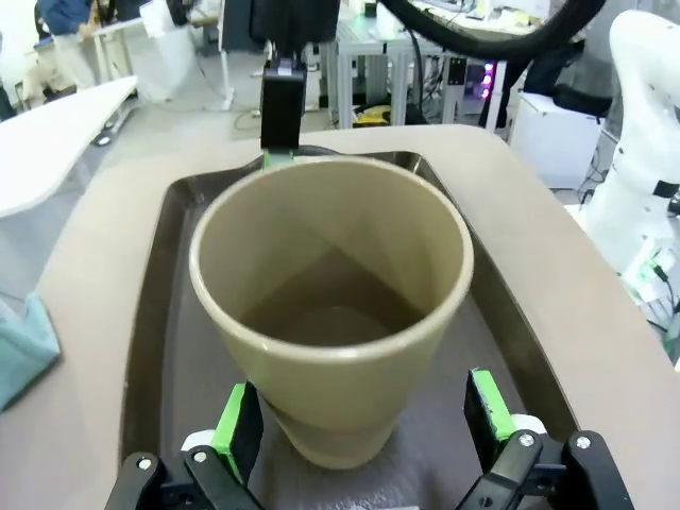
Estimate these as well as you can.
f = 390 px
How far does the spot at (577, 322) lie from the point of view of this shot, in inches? 11 in.
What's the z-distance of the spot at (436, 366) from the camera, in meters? The spot at (436, 366) sits about 0.26 m away.
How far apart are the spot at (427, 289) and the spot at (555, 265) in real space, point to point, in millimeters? Roughly 263 mm in a straight line.
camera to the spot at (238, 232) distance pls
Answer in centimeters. About 13 cm from the camera.
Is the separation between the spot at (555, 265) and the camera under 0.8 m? yes
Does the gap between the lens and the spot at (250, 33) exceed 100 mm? yes
